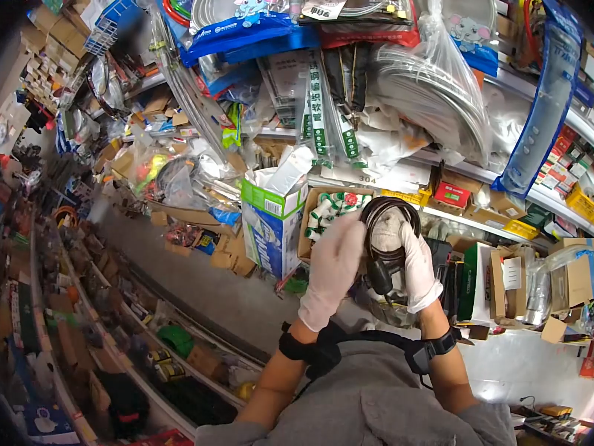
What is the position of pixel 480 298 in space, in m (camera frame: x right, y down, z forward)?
(0.668, 0.270, 0.597)

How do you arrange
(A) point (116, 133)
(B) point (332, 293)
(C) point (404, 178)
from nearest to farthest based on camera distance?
(B) point (332, 293)
(C) point (404, 178)
(A) point (116, 133)

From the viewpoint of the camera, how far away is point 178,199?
1.02 metres

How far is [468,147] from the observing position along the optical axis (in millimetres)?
335

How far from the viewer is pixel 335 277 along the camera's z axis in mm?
275

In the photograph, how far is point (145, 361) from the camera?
0.70 metres

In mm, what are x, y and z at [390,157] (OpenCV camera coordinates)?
(262, -187, 588)

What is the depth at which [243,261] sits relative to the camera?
126.0 centimetres

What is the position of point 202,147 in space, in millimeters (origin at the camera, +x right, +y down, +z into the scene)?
(-485, -391, 1057)

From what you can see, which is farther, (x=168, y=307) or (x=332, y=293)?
(x=168, y=307)

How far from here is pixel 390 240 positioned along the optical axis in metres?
0.30

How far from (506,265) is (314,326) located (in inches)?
32.75

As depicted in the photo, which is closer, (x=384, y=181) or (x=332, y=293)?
(x=332, y=293)

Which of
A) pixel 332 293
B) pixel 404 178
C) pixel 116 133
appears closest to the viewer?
pixel 332 293

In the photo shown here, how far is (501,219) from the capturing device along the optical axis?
66.5 centimetres

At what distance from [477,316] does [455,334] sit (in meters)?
0.52

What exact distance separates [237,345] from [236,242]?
665 millimetres

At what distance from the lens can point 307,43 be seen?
338mm

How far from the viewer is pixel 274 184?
85.3cm

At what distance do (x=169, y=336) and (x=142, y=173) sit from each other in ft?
2.94

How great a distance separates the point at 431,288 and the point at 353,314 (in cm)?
109.8

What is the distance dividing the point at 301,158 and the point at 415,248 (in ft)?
1.81
